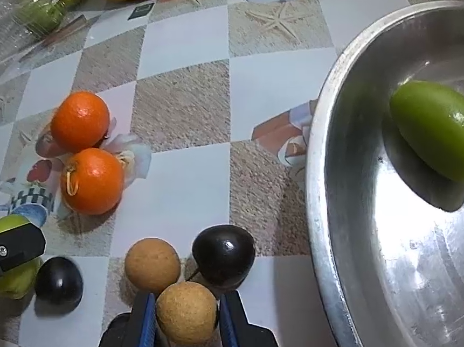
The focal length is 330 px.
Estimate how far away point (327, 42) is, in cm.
16.8
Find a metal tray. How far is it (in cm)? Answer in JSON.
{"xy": [363, 331], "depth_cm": 9.5}
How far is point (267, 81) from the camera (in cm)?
17.5
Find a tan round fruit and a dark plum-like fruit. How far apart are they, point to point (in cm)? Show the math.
Tan round fruit: at (186, 312), depth ≈ 12.0 cm
Dark plum-like fruit: at (223, 255), depth ≈ 13.6 cm
Difference in the image plane ≈ 2.5 cm
Depth difference = 13.6 - 12.0 = 1.6 cm
Total distance = √(difference in the image plane² + depth difference²) = √(2.5² + 1.6²) = 3.0 cm
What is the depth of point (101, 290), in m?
0.17
